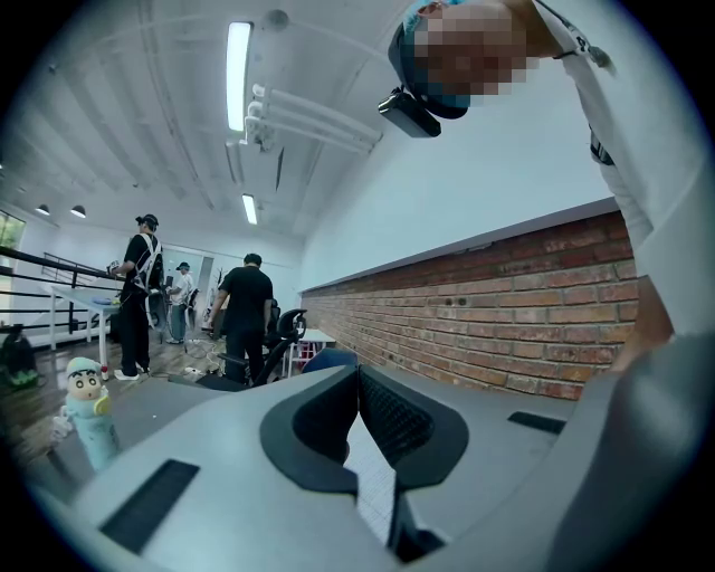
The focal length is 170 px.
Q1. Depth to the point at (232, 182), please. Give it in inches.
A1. 117.9

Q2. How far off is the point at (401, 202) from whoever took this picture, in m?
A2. 1.022

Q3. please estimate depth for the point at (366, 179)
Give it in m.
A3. 1.612

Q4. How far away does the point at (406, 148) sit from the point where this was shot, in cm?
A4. 105.6

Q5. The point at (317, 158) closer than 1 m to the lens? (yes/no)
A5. No

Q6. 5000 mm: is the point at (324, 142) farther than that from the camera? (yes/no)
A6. No

